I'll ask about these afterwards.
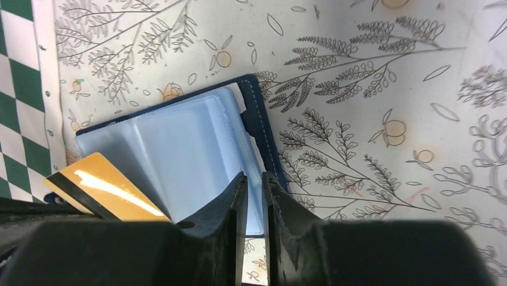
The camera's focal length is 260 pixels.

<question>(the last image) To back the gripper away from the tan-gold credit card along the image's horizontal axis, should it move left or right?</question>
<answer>right</answer>
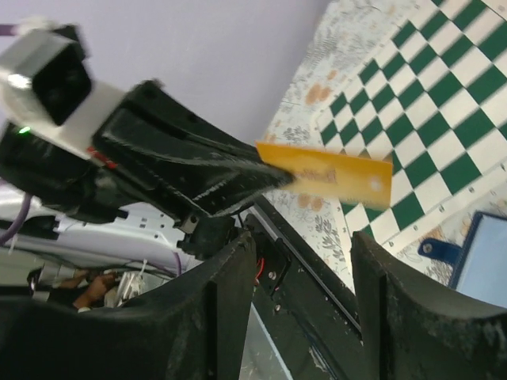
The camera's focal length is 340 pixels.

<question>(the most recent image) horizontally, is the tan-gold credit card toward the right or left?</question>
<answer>right</answer>
